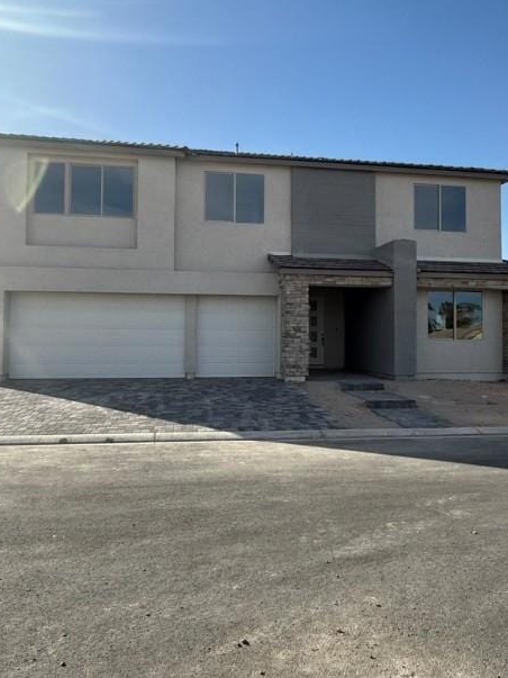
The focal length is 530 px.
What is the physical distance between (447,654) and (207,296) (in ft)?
46.7

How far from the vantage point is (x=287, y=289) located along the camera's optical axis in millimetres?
15835

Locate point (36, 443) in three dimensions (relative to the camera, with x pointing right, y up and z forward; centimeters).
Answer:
(-370, -177, 929)

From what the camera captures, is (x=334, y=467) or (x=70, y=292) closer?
(x=334, y=467)

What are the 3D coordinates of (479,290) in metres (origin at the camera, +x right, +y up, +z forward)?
(7.59, 1.64, 17.56)

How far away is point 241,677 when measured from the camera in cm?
293

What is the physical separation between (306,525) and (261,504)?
2.60 ft

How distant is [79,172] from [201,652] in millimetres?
15648

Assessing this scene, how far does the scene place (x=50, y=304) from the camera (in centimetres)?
1618

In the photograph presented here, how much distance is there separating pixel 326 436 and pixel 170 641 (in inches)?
270

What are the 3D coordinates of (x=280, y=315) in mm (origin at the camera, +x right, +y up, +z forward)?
(821, 739, 16293)

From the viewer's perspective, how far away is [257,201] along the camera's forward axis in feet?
56.5

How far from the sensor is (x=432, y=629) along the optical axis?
133 inches

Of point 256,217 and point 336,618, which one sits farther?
point 256,217

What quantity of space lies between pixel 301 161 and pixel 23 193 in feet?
28.4

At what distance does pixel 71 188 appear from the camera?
16.2 metres

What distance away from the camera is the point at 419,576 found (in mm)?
4078

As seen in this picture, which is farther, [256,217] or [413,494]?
[256,217]

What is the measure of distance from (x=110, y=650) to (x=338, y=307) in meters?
17.9

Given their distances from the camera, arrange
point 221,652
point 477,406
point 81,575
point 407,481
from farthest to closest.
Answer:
point 477,406 > point 407,481 > point 81,575 > point 221,652

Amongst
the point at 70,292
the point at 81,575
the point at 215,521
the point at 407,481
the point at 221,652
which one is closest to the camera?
the point at 221,652

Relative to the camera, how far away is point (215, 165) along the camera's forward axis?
16920 millimetres

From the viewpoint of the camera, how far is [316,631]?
133 inches
